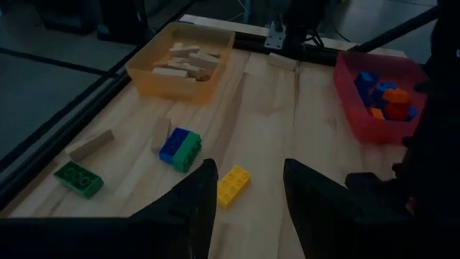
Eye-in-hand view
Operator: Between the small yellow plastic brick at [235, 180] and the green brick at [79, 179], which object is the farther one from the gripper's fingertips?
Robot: green brick
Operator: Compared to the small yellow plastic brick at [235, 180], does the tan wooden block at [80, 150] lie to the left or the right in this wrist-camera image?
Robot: left
